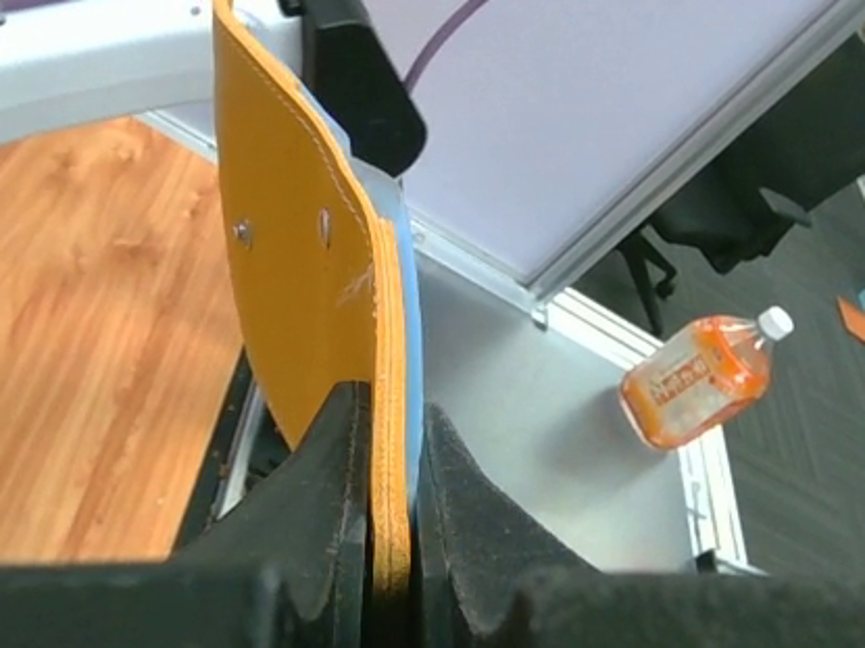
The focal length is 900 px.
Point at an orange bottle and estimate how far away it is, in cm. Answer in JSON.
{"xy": [701, 378], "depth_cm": 94.7}
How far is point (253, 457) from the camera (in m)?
0.711
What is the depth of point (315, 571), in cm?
7.4
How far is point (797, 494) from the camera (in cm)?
277.9
